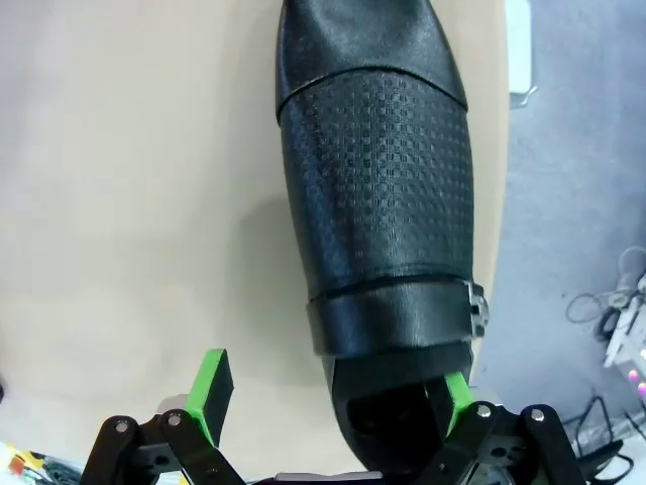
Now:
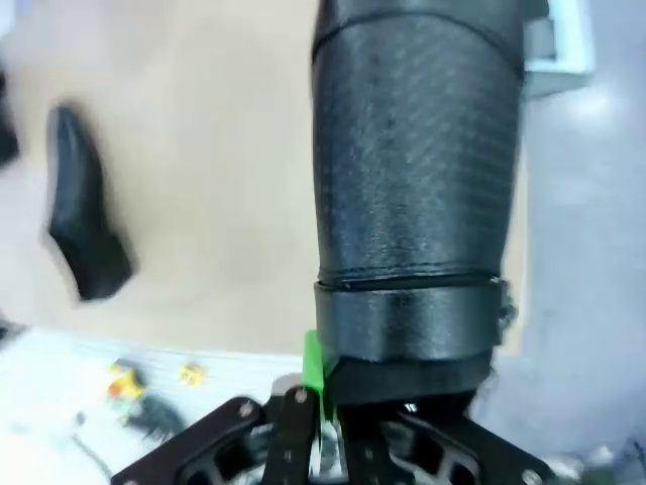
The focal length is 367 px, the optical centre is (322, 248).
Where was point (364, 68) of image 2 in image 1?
moved
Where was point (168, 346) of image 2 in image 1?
[58, 456]
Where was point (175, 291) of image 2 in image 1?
[48, 417]
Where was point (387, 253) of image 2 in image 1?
moved
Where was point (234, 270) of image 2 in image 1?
[108, 410]
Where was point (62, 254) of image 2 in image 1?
out of view
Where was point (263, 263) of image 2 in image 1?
[141, 408]
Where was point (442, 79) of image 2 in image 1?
moved
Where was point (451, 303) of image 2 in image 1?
moved
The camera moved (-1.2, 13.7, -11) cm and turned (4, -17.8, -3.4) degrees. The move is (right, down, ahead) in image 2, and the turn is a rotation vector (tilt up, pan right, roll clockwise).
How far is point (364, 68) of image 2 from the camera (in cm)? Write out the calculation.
Same point in image 1: it moved, so can't triangulate
Depth by eye: about 9.0 cm
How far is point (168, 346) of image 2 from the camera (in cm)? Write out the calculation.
Same point in image 1: (58, 456)
Lens distortion: too large to triangulate
Depth by eye: about 53.2 cm
